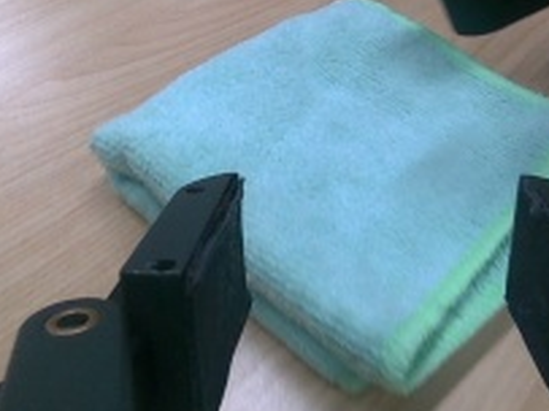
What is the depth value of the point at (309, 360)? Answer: 15.6 centimetres.
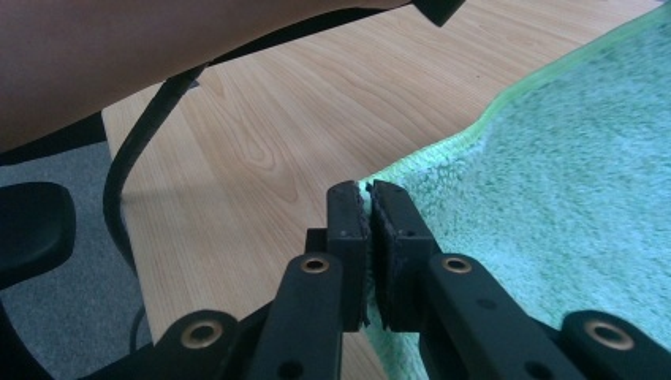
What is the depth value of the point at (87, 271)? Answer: 96.7 centimetres.
